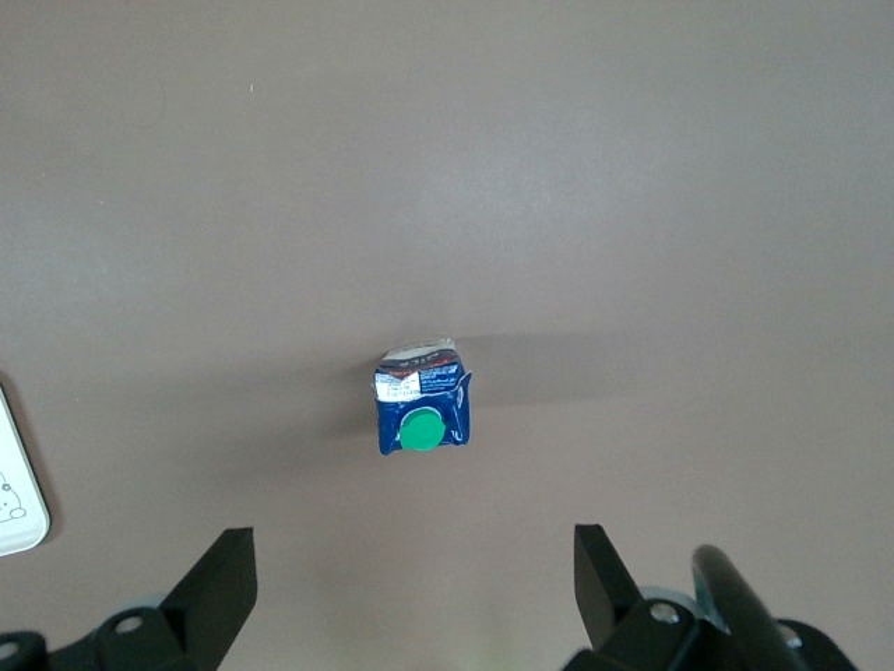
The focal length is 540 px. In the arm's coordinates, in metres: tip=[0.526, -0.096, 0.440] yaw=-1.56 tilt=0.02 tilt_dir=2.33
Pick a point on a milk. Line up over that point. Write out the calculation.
Milk: pixel (421, 408)
Spot straight below the gripper: (437, 375)
Error right in the image ≈ -0.012 m
Error up in the image ≈ -0.025 m
Image right, in the arm's axes = (cos(yaw), sin(yaw)) = (cos(-1.56), sin(-1.56)) = (0.011, -1.000)
Image up, in the arm's axes = (-sin(yaw), cos(yaw)) = (1.000, 0.011)
Move = error right × image right + error up × image up = -0.012 × (0.011, -1.000) + (-0.025) × (1.000, 0.011) = (-0.025, 0.012) m
Goal = tip + move = (0.526, -0.096) + (-0.025, 0.012) = (0.501, -0.084) m
Length of the move = √((-0.025)² + 0.012²) = 0.028 m
Already lined up (within 0.02 m)? 0.028 ≥ 0.02, so no
